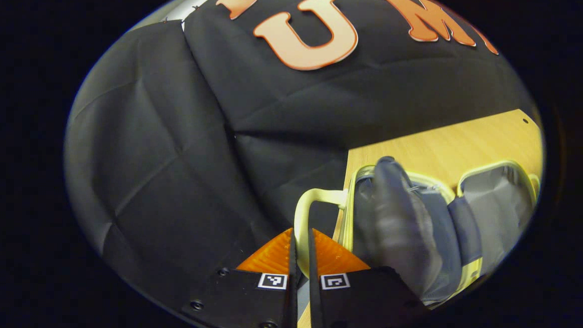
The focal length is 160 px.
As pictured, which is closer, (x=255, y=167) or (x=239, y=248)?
(x=239, y=248)

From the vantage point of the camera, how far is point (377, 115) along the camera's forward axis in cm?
48.6

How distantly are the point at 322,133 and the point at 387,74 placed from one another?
1.167 feet

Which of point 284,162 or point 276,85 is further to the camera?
point 284,162

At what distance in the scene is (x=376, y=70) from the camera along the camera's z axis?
0.368m

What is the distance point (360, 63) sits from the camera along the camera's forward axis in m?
0.368

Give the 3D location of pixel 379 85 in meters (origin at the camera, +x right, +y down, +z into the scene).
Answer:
(0.279, -0.290, 0.403)

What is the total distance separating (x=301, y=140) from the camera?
2.156 ft

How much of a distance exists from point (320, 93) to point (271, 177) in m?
0.468

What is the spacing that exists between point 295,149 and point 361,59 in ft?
1.585

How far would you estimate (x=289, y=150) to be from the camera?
693 mm

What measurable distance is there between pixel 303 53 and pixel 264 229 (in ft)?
2.695

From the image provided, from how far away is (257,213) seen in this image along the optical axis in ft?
2.285

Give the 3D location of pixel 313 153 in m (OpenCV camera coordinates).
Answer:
(0.094, -0.049, 0.688)

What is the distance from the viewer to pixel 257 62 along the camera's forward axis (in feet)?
1.481

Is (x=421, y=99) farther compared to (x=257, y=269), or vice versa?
(x=421, y=99)

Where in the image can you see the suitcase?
(432,219)

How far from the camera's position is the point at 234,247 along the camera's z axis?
54.6 centimetres
